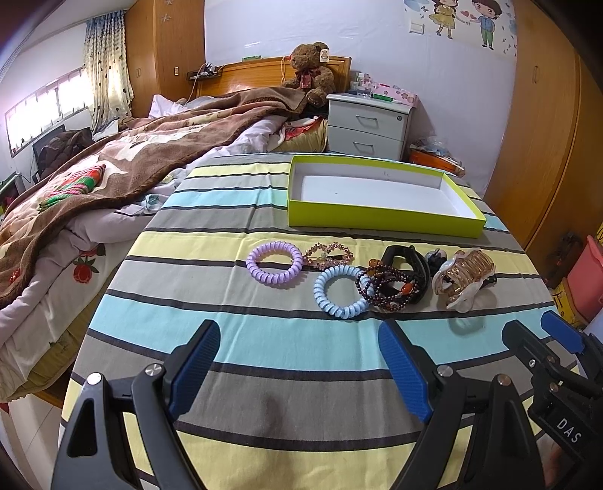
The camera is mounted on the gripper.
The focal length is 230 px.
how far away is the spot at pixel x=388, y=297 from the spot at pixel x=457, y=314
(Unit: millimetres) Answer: 82 millimetres
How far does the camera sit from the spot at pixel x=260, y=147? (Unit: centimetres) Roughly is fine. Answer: 71 centimetres
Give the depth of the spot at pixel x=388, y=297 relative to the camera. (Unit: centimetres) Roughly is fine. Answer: 18 centimetres
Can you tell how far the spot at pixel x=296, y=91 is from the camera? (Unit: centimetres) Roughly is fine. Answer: 104 centimetres
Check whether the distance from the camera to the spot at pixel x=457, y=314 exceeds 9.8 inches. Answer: no
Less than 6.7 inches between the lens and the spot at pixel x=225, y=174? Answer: no
